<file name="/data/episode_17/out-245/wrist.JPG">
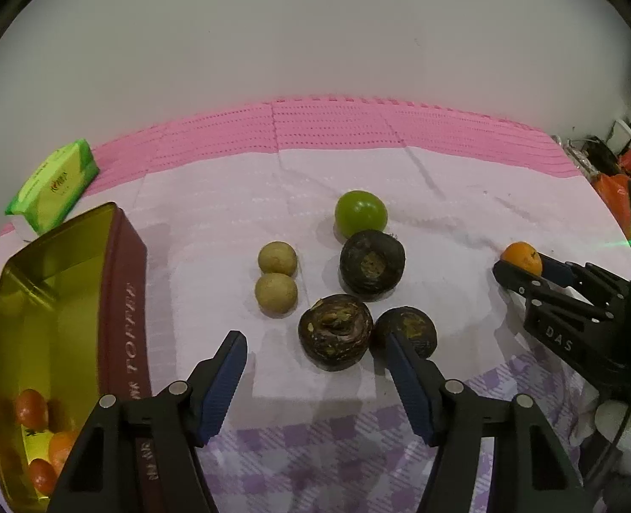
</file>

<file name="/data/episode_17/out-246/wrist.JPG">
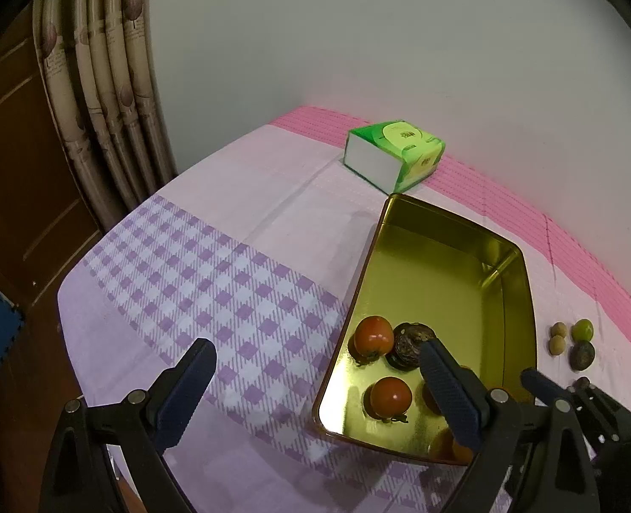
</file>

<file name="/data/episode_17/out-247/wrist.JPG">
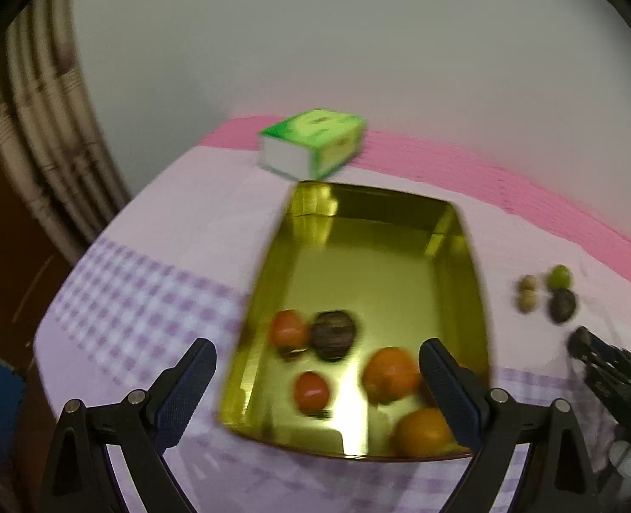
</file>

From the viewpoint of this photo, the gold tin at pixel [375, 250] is 26.1 centimeters away.
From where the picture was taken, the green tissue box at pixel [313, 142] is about 29.4 centimeters away.
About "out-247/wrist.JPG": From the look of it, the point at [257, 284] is 18.5 centimeters from the camera.
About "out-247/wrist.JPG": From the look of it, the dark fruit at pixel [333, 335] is 18.3 centimeters from the camera.
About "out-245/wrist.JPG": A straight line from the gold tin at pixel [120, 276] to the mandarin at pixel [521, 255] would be 28.0 centimeters long.
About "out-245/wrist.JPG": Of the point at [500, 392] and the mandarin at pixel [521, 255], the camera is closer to the point at [500, 392].
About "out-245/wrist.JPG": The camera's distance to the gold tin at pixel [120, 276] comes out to 12.7 centimeters.
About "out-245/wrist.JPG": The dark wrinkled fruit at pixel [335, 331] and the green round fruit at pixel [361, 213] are 7.8 centimeters apart.
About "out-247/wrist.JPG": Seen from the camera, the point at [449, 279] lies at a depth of 23.9 centimeters.
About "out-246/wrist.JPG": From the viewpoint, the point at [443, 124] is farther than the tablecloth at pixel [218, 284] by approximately 17.6 centimeters.
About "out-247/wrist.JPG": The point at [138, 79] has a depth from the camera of 47.4 centimeters.
